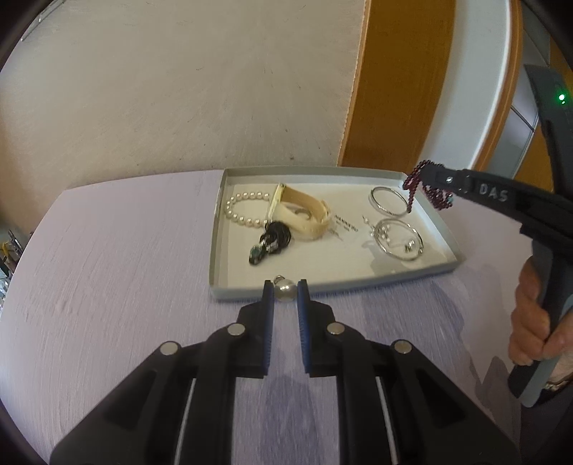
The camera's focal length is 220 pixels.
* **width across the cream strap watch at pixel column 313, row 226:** 7 centimeters
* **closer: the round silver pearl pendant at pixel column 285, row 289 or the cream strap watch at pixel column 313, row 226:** The round silver pearl pendant
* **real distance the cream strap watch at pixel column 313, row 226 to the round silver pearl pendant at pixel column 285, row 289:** 11 centimeters
